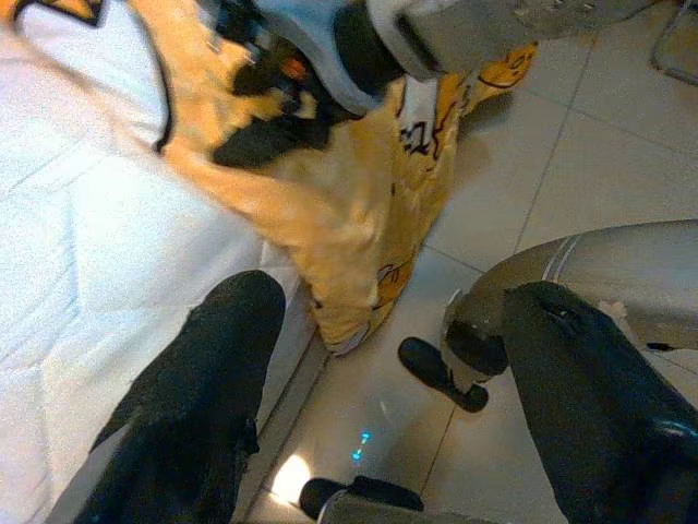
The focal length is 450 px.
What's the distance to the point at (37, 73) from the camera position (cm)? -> Around 30.2 cm
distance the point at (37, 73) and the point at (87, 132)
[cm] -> Around 6.2 cm
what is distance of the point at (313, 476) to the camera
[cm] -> Around 75.6 cm
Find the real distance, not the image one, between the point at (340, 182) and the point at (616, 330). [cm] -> Around 29.6 cm
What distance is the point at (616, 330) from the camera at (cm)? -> Around 7.8 cm
